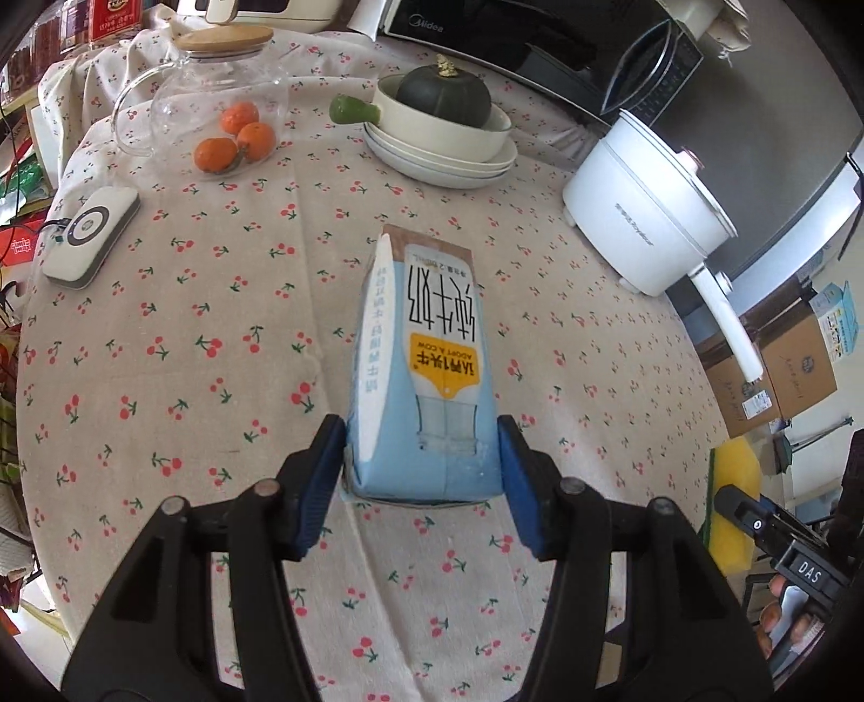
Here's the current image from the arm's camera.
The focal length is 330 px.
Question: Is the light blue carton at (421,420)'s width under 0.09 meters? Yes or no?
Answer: yes

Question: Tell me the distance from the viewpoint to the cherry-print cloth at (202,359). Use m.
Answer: 0.163 meters.

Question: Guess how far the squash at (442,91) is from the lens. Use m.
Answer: Close to 0.252 meters.

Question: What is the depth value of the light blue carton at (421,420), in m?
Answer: The camera is 0.101 meters from the light blue carton at (421,420).

